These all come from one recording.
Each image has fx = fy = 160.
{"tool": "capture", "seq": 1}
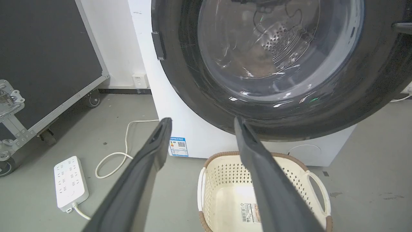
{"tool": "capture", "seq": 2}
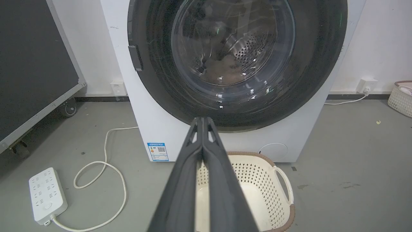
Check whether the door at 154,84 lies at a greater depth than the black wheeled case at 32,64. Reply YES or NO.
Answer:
NO
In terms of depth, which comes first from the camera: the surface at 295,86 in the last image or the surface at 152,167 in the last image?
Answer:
the surface at 295,86 in the last image
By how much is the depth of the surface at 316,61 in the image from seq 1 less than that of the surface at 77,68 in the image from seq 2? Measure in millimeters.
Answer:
650 millimetres
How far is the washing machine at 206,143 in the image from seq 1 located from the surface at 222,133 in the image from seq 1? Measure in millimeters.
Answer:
80 millimetres
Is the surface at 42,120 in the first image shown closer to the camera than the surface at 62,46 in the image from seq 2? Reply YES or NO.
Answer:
YES
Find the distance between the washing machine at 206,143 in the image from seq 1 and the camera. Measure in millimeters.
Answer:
582 millimetres
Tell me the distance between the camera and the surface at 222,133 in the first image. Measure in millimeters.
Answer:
542 millimetres
